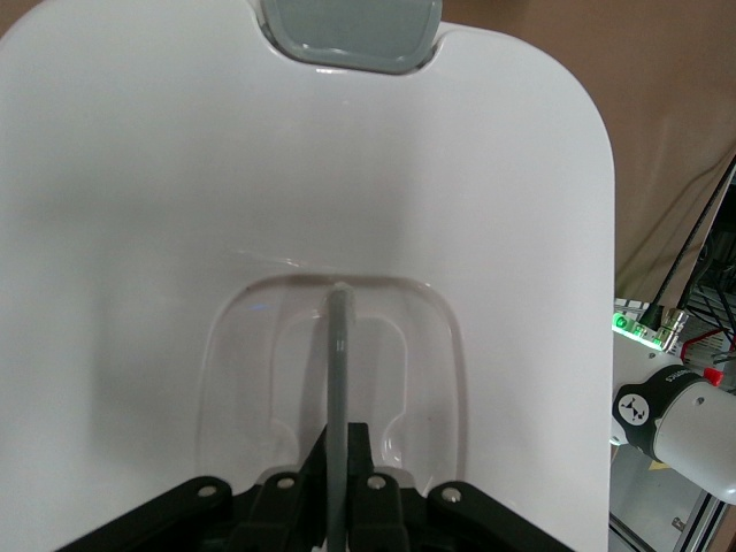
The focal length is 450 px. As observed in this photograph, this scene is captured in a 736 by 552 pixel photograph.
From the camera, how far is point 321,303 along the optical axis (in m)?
0.188

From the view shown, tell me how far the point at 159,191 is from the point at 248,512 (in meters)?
0.124

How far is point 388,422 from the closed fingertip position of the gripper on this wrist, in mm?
37

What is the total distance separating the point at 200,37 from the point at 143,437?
157 millimetres

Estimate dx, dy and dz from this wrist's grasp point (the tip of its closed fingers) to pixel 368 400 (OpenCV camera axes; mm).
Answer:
(9, -10, 30)

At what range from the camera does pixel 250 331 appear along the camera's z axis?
7.25 inches

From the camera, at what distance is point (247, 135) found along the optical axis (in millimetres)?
174

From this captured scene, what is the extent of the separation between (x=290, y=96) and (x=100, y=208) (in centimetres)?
8.4

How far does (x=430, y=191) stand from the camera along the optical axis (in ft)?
0.632

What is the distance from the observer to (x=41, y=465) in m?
0.165

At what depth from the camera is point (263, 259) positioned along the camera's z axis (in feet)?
0.605

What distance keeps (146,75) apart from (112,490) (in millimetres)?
159

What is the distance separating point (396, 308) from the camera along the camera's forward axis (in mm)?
198

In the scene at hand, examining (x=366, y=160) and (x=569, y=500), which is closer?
(x=366, y=160)

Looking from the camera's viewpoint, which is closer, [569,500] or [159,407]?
[159,407]

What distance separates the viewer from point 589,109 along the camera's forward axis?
0.188 meters

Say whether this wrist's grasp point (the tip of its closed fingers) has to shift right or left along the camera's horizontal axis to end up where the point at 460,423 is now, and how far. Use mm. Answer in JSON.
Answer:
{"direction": "right", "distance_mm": 51}

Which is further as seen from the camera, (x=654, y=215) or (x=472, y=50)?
(x=654, y=215)

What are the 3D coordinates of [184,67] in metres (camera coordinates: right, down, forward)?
(-0.070, -0.080, 0.165)

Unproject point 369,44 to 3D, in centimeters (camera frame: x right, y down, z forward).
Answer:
(-0.1, -9.3, 17.4)

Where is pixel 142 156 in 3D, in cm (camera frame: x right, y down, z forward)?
(-8.8, -4.7, 16.9)

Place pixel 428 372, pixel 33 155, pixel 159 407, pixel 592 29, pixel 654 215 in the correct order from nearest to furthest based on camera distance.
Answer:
1. pixel 33 155
2. pixel 159 407
3. pixel 428 372
4. pixel 592 29
5. pixel 654 215

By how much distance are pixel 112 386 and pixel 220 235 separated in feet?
0.240

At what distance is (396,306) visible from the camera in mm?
198

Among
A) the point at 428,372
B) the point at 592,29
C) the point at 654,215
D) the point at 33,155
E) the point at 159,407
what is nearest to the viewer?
the point at 33,155

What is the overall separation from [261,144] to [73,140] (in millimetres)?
67

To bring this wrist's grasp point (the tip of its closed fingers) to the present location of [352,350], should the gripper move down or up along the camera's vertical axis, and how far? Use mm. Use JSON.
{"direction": "up", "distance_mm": 33}
